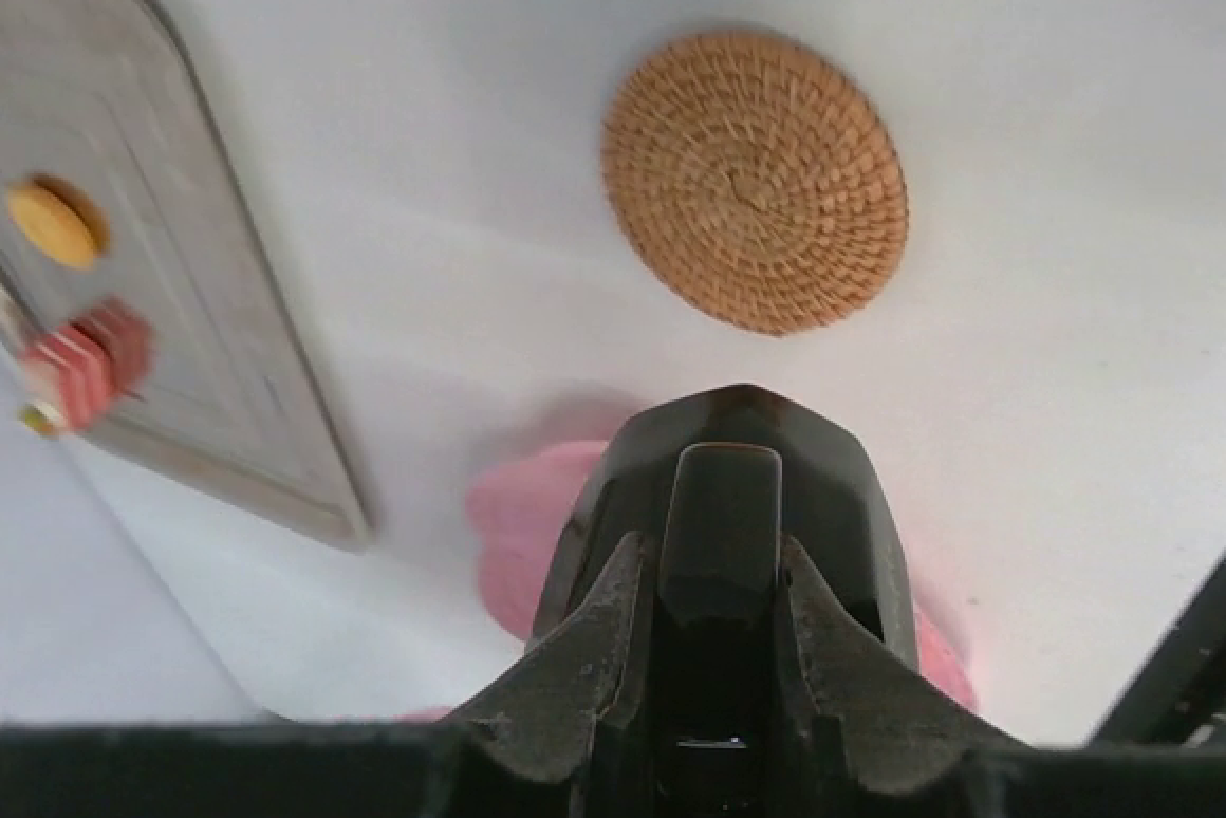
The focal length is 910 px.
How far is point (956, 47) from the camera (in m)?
0.226
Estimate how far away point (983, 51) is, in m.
0.223
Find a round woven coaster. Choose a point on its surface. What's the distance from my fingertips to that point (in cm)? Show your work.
Where the fingertips would meet: at (716, 548), depth: about 14.9 cm
Round woven coaster: at (747, 149), depth: about 26.3 cm
Ahead = object depth - fingertip depth = 26.3 - 14.9 = 11.4 cm
Right of the fingertips: about 0.8 cm
Down from the fingertips: about -10.2 cm
Distance = sqrt(ahead^2 + right^2 + down^2) = sqrt(11.4^2 + 0.8^2 + (-10.2)^2) = 15.3 cm
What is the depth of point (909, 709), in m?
0.079
